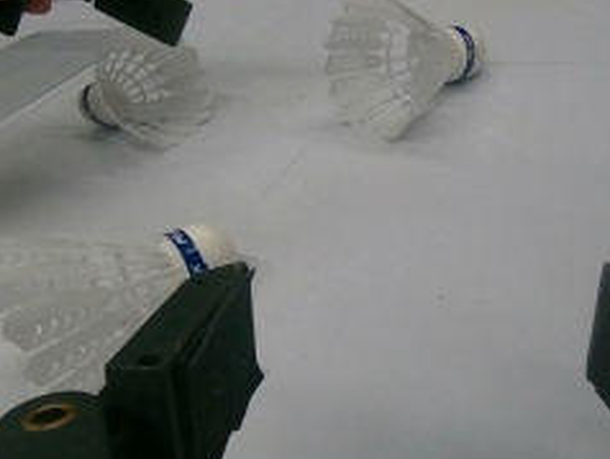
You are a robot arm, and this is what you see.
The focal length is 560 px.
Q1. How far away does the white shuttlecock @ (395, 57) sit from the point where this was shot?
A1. 25.5 cm.

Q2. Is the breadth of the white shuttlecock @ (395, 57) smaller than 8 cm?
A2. Yes.

